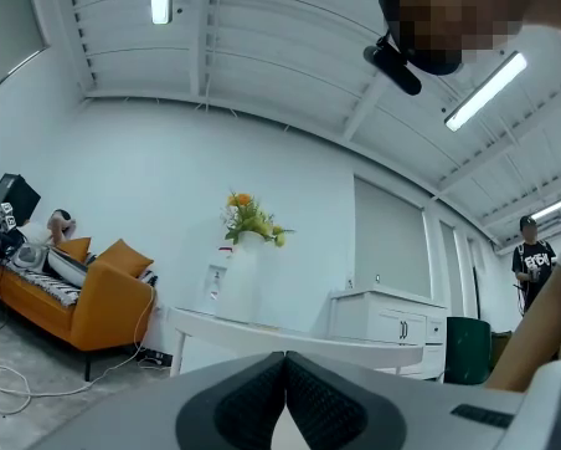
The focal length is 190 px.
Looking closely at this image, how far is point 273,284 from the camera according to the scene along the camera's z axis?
1444 millimetres

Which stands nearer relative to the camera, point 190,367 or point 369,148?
point 190,367

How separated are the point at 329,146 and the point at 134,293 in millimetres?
2621

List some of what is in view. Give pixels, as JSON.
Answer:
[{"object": "orange sofa", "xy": [87, 291]}]

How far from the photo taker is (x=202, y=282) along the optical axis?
1035 mm

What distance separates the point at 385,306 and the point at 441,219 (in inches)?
114.26

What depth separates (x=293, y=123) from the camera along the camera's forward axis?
227.7 cm

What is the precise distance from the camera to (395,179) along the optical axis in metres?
2.628

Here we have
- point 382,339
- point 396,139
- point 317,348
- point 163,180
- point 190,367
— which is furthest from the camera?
point 396,139

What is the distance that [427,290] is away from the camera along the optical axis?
6.732 ft

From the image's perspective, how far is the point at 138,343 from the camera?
0.915m

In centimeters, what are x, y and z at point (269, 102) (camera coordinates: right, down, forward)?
(-13.4, -157.0, 226.2)

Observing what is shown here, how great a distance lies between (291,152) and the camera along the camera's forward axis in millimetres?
2197

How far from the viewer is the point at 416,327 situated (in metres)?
1.071

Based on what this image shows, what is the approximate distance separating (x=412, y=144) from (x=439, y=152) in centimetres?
45.7

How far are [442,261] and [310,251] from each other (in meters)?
2.158

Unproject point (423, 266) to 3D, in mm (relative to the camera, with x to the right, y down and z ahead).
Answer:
(2014, 515, 2207)

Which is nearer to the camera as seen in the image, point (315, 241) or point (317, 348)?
point (317, 348)
